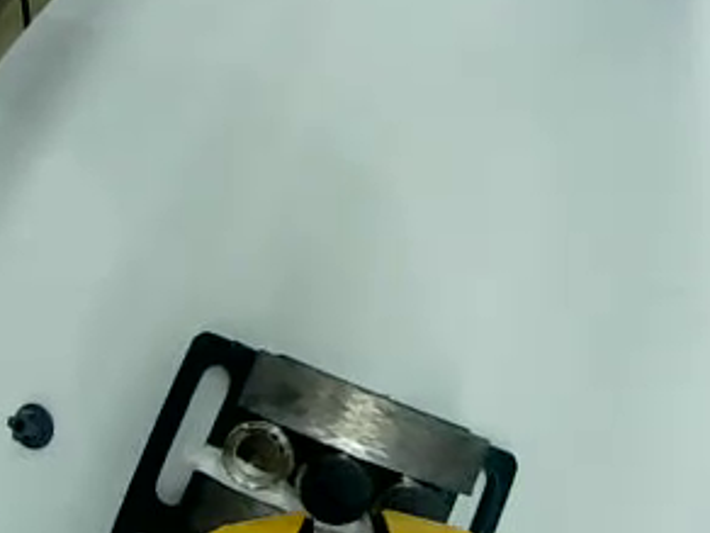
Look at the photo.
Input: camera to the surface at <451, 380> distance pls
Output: The camera's distance to the surface at <451, 380> comes out to 0.204 m.
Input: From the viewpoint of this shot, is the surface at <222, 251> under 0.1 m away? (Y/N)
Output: N
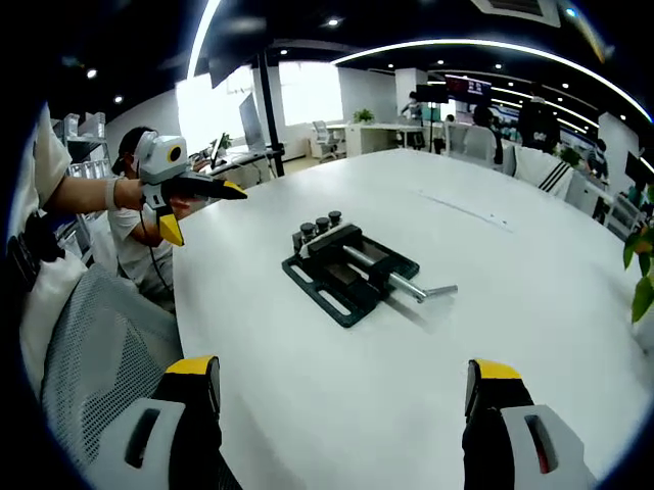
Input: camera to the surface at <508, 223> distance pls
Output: The camera's distance to the surface at <508, 223> comes out to 0.375 m.
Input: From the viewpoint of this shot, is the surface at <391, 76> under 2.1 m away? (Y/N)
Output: N
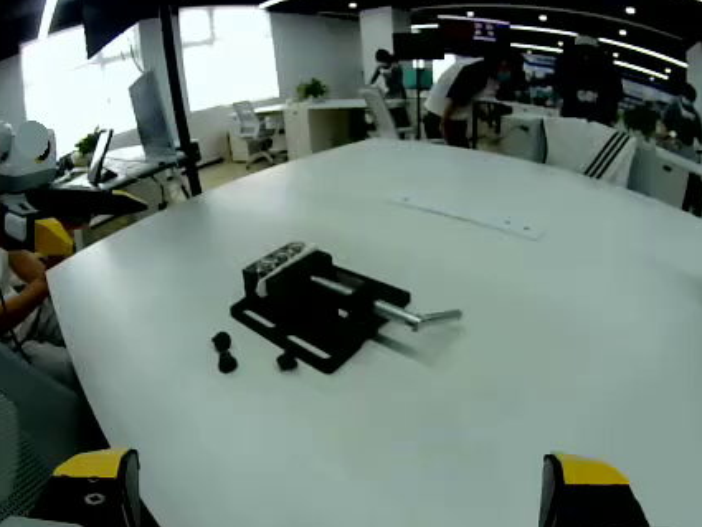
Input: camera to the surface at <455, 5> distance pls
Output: The camera's distance to the surface at <455, 5> comes out to 4.476 m.
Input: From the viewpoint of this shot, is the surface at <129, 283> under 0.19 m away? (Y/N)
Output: N
